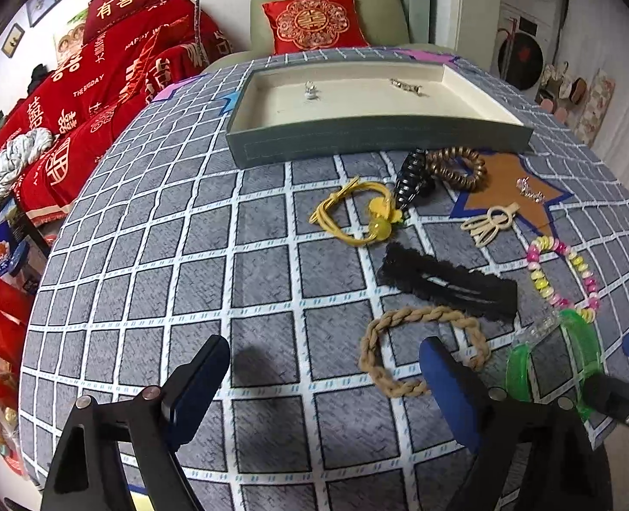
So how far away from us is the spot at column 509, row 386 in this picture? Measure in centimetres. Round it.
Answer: From the viewpoint of this photo, the spot at column 509, row 386 is 9 centimetres away.
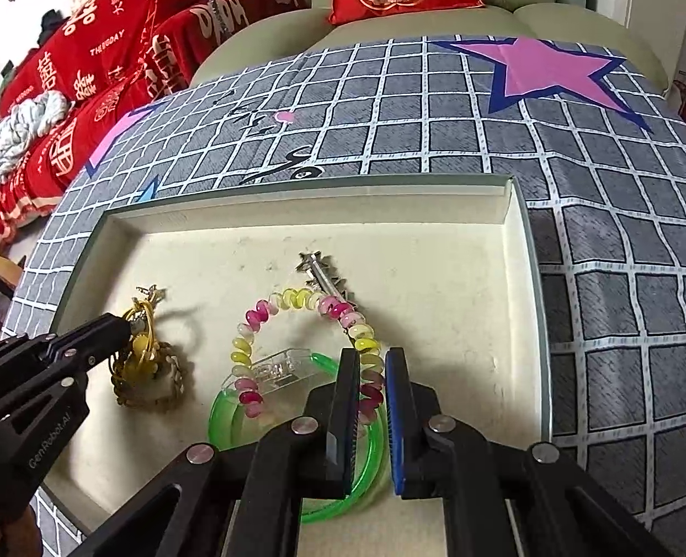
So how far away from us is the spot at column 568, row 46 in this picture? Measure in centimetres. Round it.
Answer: From the viewpoint of this photo, the spot at column 568, row 46 is 26 centimetres away.
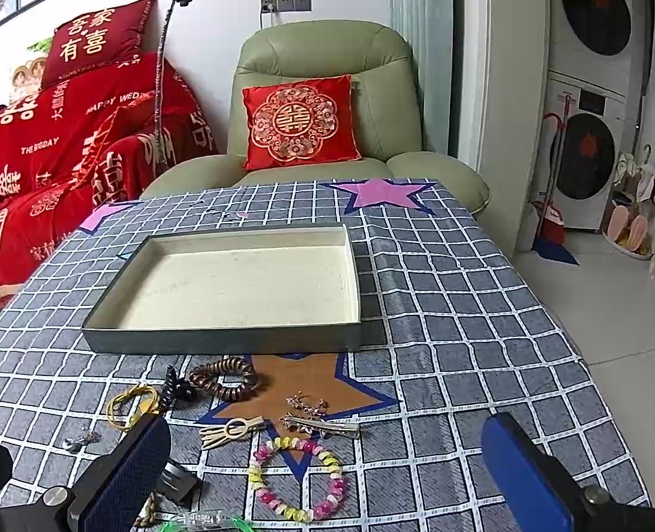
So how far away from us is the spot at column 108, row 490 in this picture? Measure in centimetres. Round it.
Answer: From the viewpoint of this photo, the spot at column 108, row 490 is 6 centimetres away.
